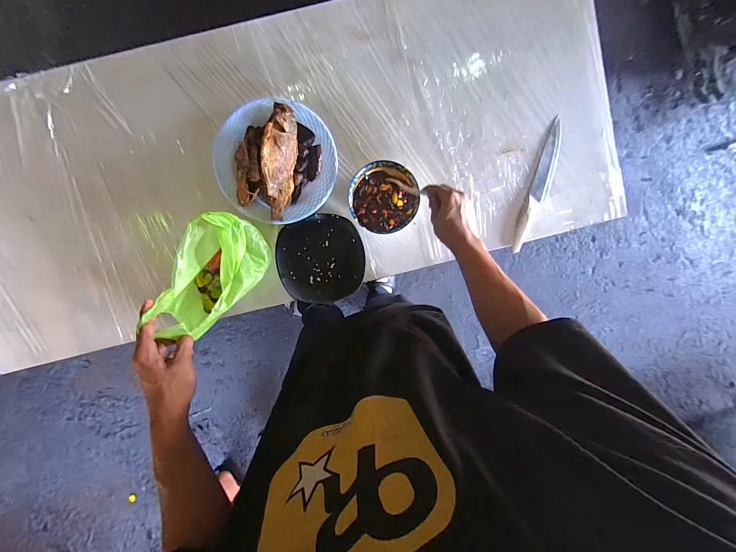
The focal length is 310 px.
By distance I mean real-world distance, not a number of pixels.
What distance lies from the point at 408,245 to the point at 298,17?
52.5 centimetres

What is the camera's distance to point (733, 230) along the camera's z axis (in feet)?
4.861

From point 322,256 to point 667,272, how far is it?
1.672m

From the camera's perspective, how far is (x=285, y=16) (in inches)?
25.61

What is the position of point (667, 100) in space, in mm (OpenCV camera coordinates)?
(1324, -777, 1387)

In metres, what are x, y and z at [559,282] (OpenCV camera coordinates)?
(0.882, 0.027, 1.446)

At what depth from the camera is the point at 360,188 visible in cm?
66.3

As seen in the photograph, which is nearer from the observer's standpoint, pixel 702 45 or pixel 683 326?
pixel 702 45

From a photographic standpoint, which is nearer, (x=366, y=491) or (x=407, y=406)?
(x=366, y=491)

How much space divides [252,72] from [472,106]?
478mm

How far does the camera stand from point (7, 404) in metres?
1.349

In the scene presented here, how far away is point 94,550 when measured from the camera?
1.555 m

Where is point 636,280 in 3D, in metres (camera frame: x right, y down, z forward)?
(1.251, 0.020, 1.464)

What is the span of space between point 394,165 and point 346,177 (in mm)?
106

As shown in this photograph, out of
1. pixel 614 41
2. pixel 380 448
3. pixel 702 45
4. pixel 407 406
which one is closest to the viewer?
pixel 380 448

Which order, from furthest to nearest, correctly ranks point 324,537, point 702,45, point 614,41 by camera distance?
point 614,41
point 702,45
point 324,537

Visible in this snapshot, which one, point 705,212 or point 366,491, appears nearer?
point 366,491

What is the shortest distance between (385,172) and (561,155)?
405 mm

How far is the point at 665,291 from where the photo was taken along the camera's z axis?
1449 millimetres

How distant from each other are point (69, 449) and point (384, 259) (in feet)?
5.908

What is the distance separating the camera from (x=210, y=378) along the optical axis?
4.620 ft

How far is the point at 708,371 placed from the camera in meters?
1.501

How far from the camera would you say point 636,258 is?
145.0cm
